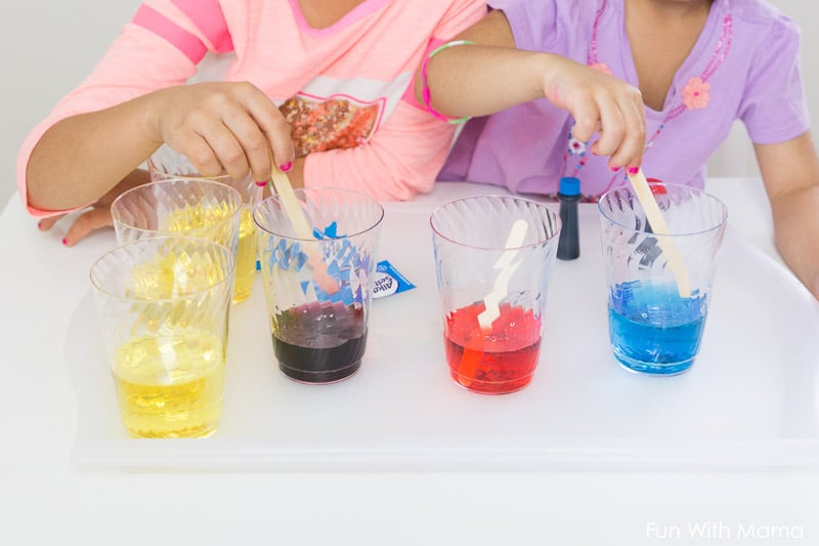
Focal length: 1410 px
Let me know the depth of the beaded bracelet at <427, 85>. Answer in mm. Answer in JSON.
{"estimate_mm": 1140}
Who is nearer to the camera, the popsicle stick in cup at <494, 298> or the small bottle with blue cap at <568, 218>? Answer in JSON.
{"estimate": "popsicle stick in cup"}
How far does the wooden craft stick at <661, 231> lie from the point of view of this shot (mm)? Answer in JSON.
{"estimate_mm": 870}
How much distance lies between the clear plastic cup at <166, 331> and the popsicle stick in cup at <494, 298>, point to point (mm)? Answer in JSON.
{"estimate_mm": 195}
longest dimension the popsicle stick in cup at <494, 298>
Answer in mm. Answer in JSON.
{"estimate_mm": 104}
